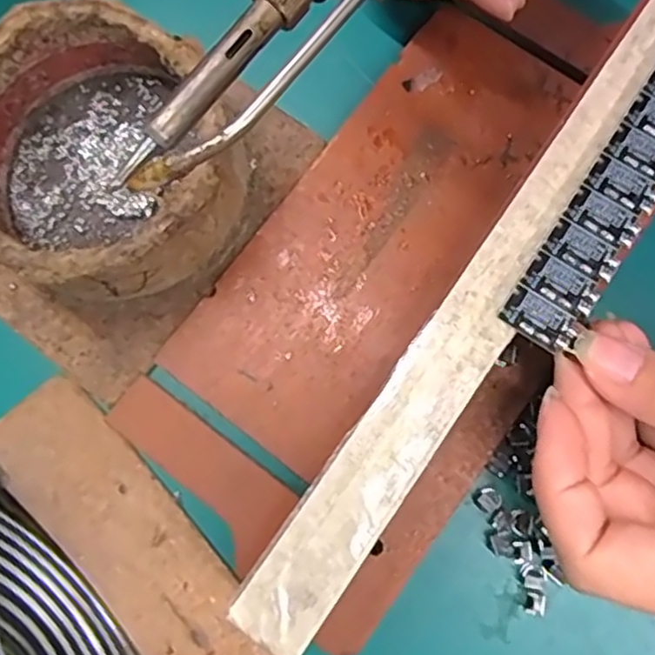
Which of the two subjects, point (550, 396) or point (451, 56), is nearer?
point (550, 396)

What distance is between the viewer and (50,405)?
0.733 feet

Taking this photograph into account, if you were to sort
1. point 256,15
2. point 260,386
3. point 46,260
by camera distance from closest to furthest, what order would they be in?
point 256,15
point 46,260
point 260,386

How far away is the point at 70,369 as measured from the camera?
0.735 feet

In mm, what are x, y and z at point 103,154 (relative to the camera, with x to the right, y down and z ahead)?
(-72, -56, 225)

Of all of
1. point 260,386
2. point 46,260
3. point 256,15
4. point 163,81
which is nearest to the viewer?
point 256,15

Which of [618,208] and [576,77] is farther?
[576,77]

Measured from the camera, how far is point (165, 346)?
21.9cm

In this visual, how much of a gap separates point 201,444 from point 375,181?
0.099m

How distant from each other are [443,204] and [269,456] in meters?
0.095

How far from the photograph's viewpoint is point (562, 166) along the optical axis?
0.603 ft

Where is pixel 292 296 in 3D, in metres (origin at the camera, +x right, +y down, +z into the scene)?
(-0.011, -0.010, 0.218)

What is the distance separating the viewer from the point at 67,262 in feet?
0.615

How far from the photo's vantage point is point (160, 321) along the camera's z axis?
22.5 cm

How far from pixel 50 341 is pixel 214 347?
5.3 cm

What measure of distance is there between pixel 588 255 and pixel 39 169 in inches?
7.04

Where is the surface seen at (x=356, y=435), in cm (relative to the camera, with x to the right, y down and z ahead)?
(0.8, 2.7, 17.8)

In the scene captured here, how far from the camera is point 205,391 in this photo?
217 millimetres

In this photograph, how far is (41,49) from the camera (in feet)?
0.704

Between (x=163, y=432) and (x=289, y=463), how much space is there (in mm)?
40

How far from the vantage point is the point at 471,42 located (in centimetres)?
22.7

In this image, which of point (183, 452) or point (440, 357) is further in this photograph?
point (183, 452)

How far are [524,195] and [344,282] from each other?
0.206 ft
